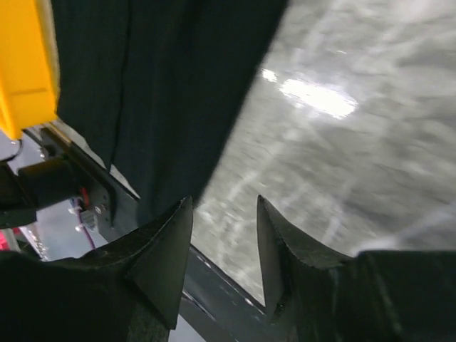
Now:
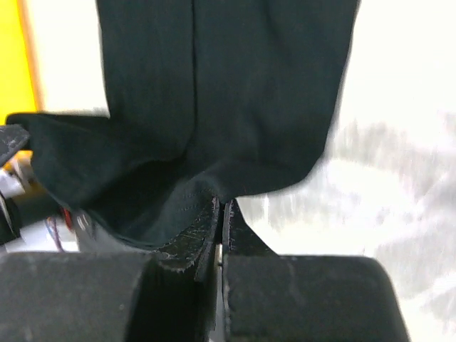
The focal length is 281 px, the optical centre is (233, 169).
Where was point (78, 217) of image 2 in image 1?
[99, 204]
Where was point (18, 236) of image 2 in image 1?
[37, 221]
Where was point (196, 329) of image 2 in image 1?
on the gripper
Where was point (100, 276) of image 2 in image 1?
on the gripper
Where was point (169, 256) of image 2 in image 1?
on the gripper
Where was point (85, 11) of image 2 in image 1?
out of view
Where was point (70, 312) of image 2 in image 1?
on the gripper
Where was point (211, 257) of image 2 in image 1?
on the gripper
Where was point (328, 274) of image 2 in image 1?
on the gripper
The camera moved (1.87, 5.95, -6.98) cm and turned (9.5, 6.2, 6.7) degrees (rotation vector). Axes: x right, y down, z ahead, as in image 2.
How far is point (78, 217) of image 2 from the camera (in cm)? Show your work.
Match in image 1: (99, 204)
Lens distortion: small
Corrected for the turn = (99, 204) rotated by (-9.5, -6.2, -6.7) degrees = (61, 276)
Parallax in y = 276 − 217 = 59 px
Pixels from centre = 276 − 169 = 107 px
Depth = (focal length × move down − pixels from centre × move ahead) ÷ parallax = (281 × 5.95 − 107 × (-6.98)) ÷ 59 = (1671.95 − (-746.86)) ÷ 59 = 2418.81 ÷ 59 = 41.0 cm
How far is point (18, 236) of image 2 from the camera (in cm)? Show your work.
Match in image 1: (37, 221)
Lens distortion: small
Corrected for the turn = (37, 221) rotated by (-9.5, -6.2, -6.7) degrees = (-14, 307)
Parallax in y = 307 − 236 = 71 px
Pixels from centre = 307 − 169 = 138 px
Depth = (focal length × move down − pixels from centre × move ahead) ÷ parallax = (281 × 5.95 − 138 × (-6.98)) ÷ 71 = (1671.95 − (-963.24)) ÷ 71 = 2635.19 ÷ 71 = 37.1 cm
